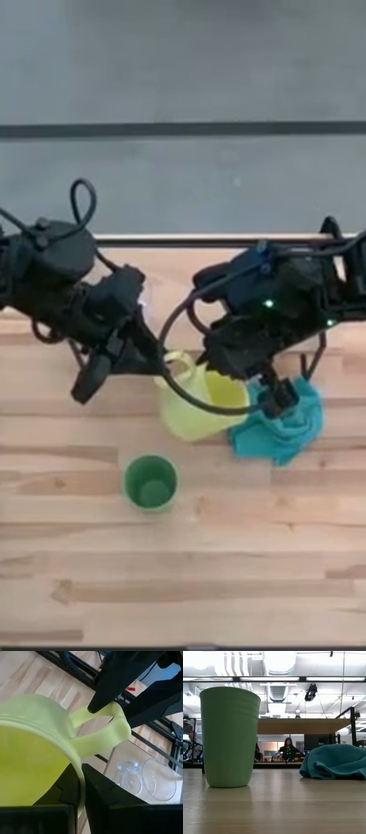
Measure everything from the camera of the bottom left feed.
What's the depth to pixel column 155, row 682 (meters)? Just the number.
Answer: 0.147
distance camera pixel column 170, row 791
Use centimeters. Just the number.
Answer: 41.6
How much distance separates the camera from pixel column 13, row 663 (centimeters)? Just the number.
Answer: 50.2
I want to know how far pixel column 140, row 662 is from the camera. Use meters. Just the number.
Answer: 0.101
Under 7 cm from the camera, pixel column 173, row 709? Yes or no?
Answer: no
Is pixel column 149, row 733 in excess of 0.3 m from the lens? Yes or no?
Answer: yes
